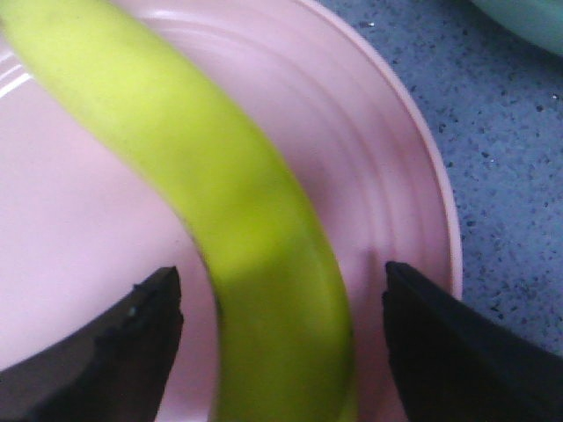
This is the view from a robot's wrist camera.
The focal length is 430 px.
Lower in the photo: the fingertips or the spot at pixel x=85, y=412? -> The spot at pixel x=85, y=412
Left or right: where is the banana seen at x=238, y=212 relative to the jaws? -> Left
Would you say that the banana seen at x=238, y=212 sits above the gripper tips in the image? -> Yes
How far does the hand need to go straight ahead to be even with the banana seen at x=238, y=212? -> 2.5 cm
